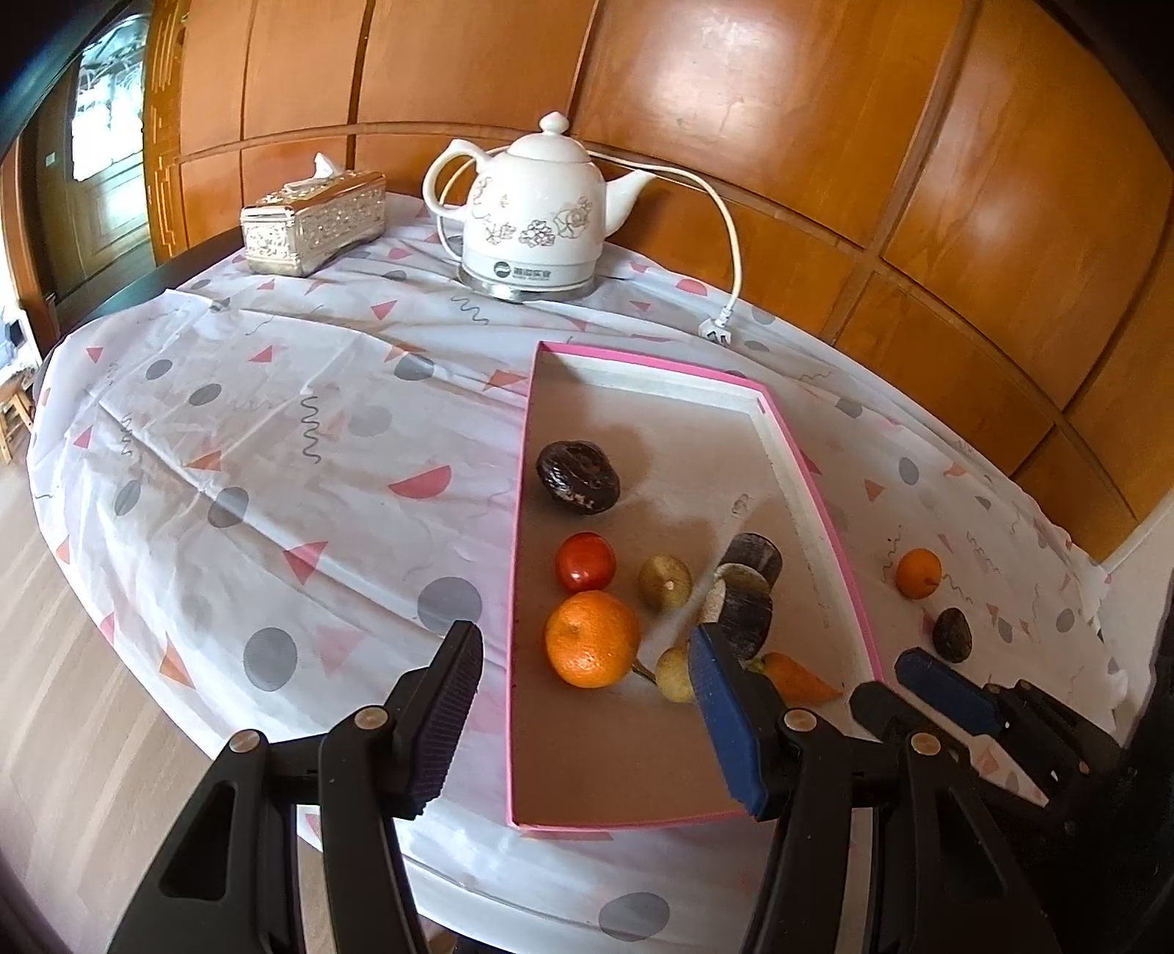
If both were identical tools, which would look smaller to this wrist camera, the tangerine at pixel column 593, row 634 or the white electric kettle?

the white electric kettle

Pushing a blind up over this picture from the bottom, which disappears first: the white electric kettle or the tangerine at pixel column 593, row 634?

the tangerine

